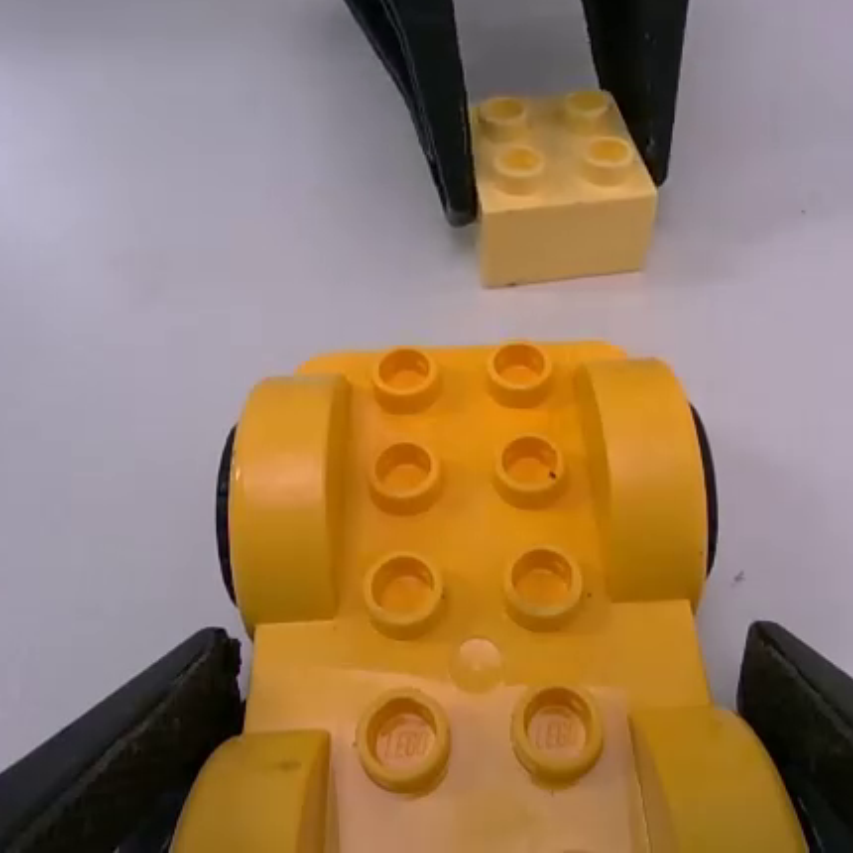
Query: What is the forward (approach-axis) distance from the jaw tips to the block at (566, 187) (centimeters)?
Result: 7.1 cm
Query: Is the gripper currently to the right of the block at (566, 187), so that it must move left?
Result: no
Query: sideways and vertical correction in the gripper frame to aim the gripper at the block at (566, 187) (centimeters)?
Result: 1.3 cm to the right, then 4.4 cm up
